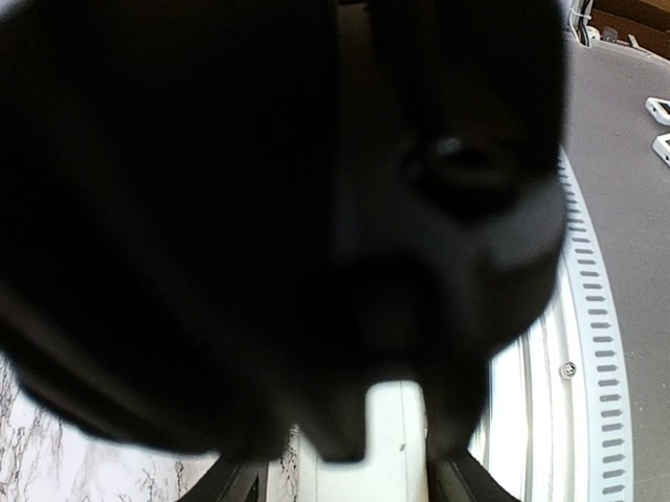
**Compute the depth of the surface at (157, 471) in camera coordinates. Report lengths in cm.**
Around 18.8 cm.

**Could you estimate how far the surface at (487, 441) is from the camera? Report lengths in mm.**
Around 182 mm.

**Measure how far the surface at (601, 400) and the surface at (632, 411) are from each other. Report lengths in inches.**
Around 1.2 in.

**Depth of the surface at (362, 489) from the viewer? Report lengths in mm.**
Around 79 mm.

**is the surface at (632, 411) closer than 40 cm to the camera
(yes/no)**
Yes.

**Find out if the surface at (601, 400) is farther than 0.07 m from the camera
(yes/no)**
Yes.

